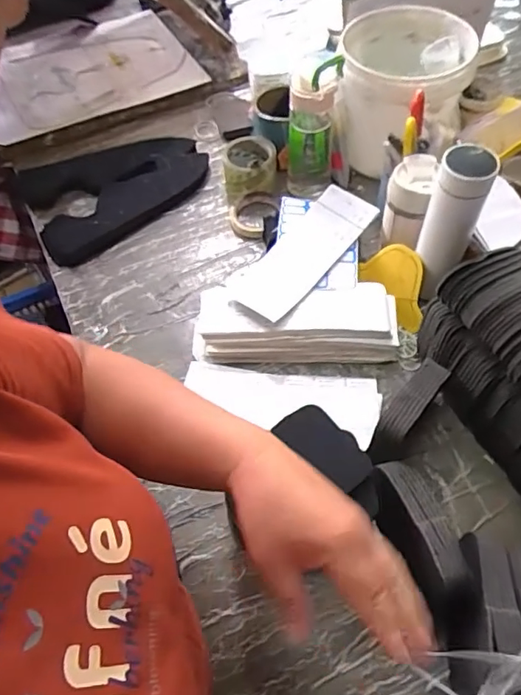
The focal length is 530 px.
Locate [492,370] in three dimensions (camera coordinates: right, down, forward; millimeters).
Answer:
(265, 26, 601)

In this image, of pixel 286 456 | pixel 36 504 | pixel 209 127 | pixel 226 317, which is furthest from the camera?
pixel 209 127

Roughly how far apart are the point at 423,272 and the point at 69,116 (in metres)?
0.73

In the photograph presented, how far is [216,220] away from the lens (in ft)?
2.91

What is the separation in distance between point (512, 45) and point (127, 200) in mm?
884

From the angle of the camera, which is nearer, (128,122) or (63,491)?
(63,491)

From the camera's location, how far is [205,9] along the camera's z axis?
1030 mm

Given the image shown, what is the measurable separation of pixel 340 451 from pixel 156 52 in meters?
0.97

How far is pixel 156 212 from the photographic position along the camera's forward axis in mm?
869

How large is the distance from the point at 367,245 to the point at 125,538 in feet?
2.16

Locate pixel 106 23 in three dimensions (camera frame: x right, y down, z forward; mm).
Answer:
(-346, -729, 1182)

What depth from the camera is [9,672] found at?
9.20 inches

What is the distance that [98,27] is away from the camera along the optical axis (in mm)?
1165

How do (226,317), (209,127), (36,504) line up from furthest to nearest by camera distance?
1. (209,127)
2. (226,317)
3. (36,504)

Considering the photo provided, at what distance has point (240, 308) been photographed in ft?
2.38

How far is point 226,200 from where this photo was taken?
0.91 m

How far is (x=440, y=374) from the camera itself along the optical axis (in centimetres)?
63.3

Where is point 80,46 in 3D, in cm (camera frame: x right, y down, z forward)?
(-38.6, -64.7, 113.0)

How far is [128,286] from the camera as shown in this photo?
0.82m

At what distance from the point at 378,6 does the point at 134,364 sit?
30.72 inches

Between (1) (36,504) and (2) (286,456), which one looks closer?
(1) (36,504)

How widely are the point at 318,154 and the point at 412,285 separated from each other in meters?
0.28

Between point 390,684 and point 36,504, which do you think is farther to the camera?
point 390,684
